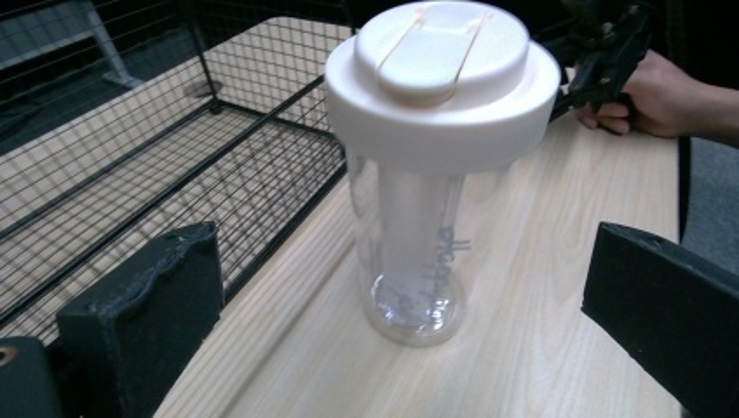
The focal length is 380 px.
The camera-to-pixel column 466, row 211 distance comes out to 14.5 centimeters.
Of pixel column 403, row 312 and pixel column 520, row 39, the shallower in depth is pixel column 520, row 39.
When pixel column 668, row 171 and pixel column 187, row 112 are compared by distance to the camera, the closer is pixel column 668, row 171.
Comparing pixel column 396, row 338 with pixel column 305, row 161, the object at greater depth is pixel column 305, row 161.
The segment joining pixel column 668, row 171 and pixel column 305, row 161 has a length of 33.2 centimeters.
